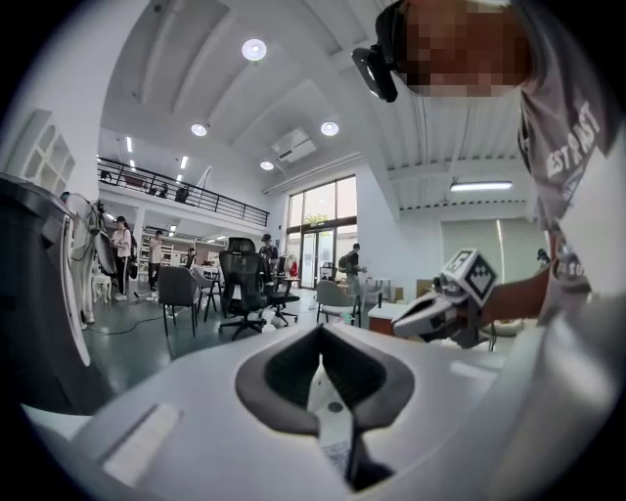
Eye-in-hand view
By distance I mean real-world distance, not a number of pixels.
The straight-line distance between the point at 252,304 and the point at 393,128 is 2.75 m.
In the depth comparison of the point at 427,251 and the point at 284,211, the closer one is the point at 427,251.
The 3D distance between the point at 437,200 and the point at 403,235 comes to 1.32 m.
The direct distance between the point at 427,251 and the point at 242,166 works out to 7.76 m.
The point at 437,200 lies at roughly 3.04 m from the camera.
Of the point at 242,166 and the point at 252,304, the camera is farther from the point at 242,166.
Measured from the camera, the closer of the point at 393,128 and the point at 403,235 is the point at 393,128.
